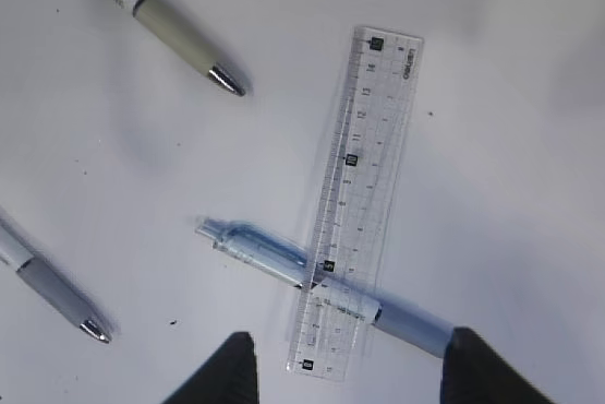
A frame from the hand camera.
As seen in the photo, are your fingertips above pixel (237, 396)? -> yes
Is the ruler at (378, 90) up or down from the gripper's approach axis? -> up
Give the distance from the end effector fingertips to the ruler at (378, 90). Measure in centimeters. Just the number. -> 14.1
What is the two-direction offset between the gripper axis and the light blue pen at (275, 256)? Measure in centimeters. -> 3.1 left / 4.1 down
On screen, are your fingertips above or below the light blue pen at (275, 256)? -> below
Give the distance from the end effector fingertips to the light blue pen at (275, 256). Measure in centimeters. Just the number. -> 13.6
